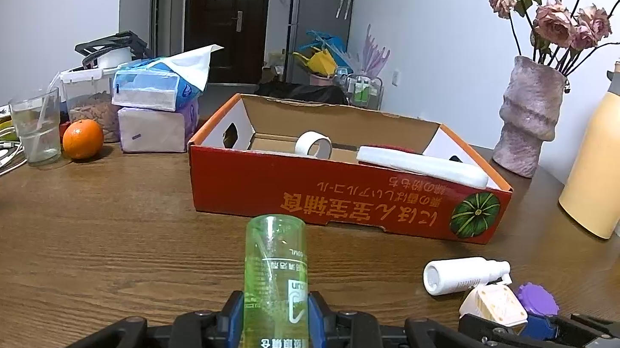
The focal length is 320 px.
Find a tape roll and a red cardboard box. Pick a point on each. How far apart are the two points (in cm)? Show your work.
Tape roll: pixel (310, 137), depth: about 39.4 cm
Red cardboard box: pixel (244, 166), depth: about 27.6 cm
Gap in the image plane: about 9.2 cm
Depth gap = 39.4 - 27.6 = 11.8 cm
Distance = sqrt(gap in the image plane^2 + depth gap^2) = sqrt(9.2^2 + 11.8^2) = 15.0 cm
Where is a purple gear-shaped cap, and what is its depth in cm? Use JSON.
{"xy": [538, 302], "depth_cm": 20.7}
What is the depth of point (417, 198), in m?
0.28
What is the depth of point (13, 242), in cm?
24.2
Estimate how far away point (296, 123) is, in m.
0.47
